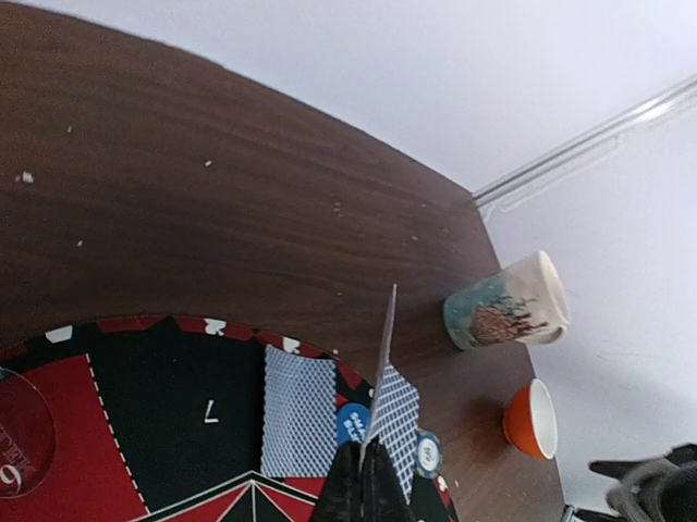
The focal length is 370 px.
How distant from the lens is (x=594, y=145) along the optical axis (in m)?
0.635

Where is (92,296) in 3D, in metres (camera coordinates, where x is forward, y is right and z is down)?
(0.163, -0.145, 0.013)

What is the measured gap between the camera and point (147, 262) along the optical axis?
19.7 cm

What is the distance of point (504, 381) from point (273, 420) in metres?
0.415

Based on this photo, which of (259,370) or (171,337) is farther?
(259,370)

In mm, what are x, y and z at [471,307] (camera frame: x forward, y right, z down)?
(413, 130, 41)

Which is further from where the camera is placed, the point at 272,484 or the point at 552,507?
the point at 552,507

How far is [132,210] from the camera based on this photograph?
200mm

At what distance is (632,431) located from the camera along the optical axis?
20.95 inches

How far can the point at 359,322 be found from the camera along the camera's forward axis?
1.055 feet

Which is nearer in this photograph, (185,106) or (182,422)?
(182,422)

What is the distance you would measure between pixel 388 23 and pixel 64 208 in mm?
345

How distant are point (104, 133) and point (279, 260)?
164mm

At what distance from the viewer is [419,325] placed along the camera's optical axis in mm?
393

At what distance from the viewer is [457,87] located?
0.446 metres

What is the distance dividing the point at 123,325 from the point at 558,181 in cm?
79.8

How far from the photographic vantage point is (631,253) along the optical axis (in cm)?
58.4

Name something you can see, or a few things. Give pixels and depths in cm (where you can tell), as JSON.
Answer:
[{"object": "patterned mug", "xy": [506, 308], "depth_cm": 38.0}, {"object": "card", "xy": [383, 343]}]
